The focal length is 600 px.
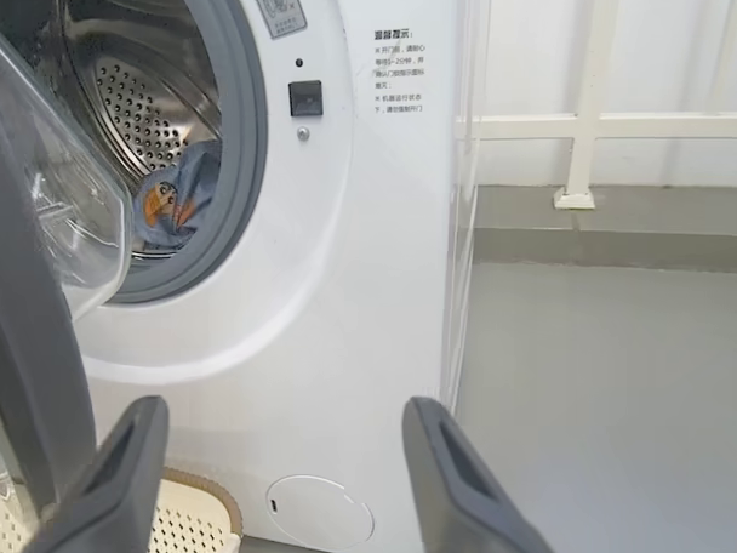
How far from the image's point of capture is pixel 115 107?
0.740 m

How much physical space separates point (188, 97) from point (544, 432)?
1.988ft

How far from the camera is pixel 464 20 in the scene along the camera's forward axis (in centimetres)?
34.7

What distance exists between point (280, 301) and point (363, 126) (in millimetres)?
153

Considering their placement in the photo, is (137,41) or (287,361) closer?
(287,361)

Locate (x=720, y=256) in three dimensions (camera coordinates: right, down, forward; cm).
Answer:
(59.9, -3.1, 113.0)

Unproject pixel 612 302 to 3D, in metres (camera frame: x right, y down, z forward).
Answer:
(0.398, 0.047, 1.059)

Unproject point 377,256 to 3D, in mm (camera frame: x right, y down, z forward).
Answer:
(5, -12, 408)

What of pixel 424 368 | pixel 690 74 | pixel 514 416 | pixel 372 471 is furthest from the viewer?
pixel 690 74

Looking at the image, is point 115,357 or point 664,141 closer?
point 115,357

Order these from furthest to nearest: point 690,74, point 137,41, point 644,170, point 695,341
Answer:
1. point 644,170
2. point 690,74
3. point 695,341
4. point 137,41

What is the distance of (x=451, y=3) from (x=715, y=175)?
108.9cm

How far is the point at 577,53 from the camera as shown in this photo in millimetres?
1083

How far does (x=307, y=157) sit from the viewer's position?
0.402 metres

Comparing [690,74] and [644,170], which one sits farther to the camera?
[644,170]

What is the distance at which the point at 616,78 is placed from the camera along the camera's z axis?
1106 millimetres

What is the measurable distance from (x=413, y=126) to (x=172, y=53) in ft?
1.527

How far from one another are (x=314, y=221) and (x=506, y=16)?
80.2 centimetres

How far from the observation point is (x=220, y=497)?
488mm

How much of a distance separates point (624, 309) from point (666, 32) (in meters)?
0.454

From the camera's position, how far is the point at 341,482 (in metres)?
0.514

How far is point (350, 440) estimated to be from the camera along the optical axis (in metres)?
0.490

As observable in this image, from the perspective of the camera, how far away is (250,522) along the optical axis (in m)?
0.568
